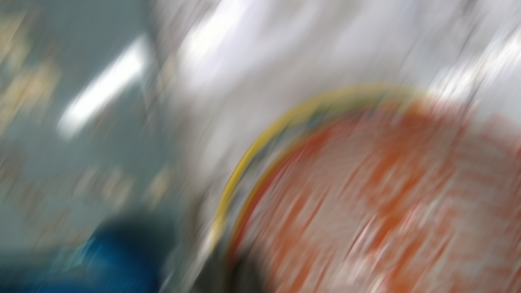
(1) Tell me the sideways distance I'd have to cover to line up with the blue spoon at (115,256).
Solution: 2.6 in left.
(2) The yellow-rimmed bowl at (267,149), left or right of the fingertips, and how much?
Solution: 0.4 in right.
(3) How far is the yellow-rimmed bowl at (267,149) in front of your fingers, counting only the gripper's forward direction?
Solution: 1.4 in.
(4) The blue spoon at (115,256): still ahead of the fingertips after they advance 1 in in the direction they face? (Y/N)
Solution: Y.
